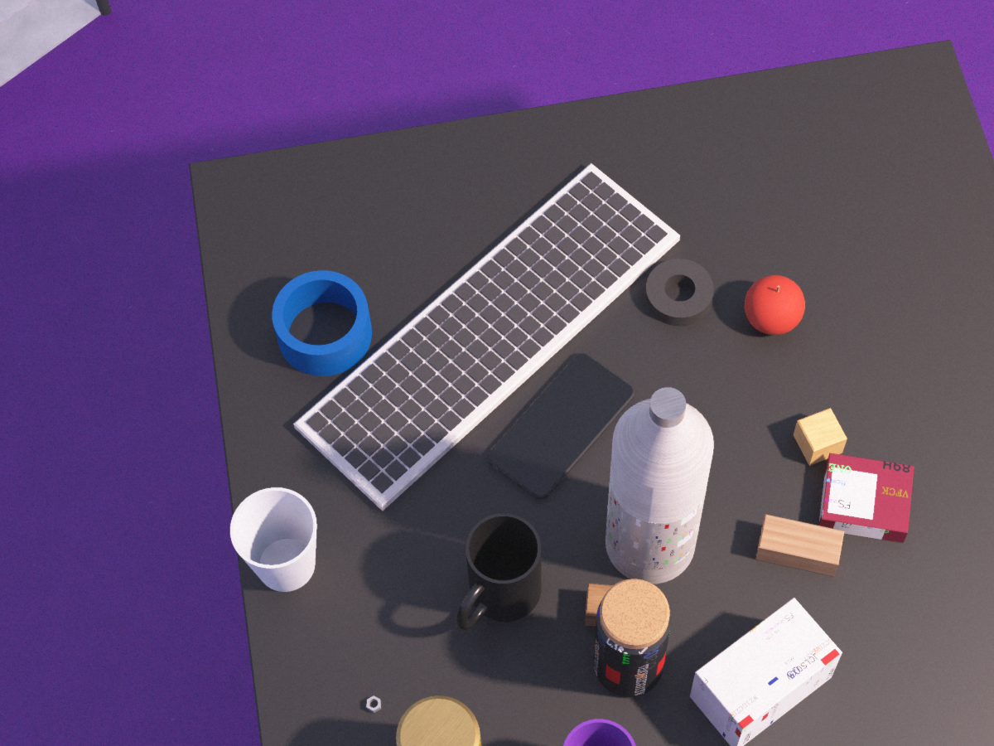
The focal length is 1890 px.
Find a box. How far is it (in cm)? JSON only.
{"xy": [764, 674], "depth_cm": 170.8}
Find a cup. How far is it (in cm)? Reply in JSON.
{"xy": [277, 537], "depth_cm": 185.2}
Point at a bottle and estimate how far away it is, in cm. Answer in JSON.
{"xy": [657, 486], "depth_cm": 162.2}
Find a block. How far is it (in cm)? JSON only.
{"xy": [799, 544], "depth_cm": 181.0}
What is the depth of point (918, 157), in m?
2.042
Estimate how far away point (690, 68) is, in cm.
316.4
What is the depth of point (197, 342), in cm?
295.2
